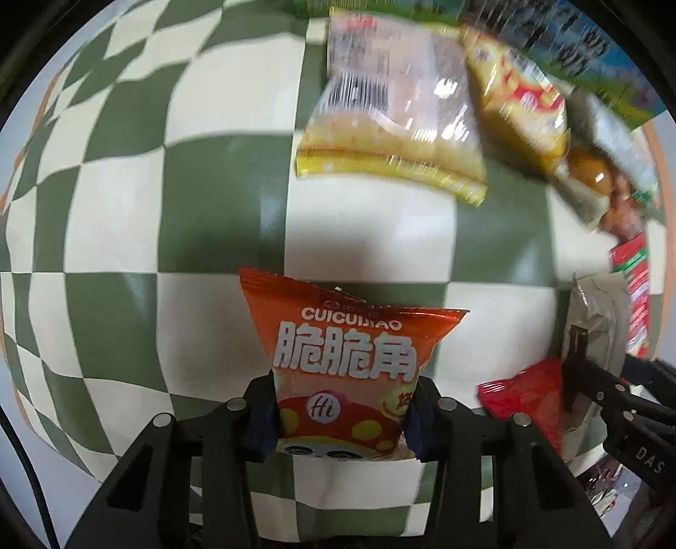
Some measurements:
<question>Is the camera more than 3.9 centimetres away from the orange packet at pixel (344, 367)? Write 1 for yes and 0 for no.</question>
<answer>1</answer>
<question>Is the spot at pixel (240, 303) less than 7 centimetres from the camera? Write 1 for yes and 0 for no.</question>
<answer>0</answer>
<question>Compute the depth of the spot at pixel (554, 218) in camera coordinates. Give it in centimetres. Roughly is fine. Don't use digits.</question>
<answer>thirteen centimetres</answer>
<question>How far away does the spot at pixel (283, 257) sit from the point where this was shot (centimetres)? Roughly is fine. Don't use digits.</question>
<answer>thirteen centimetres</answer>
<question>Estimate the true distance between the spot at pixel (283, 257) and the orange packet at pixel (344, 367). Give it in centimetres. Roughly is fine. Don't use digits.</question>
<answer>seven centimetres</answer>
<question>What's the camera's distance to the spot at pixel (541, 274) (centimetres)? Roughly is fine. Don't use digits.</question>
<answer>fourteen centimetres</answer>
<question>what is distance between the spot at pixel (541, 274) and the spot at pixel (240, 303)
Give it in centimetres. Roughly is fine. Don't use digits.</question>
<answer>nineteen centimetres</answer>
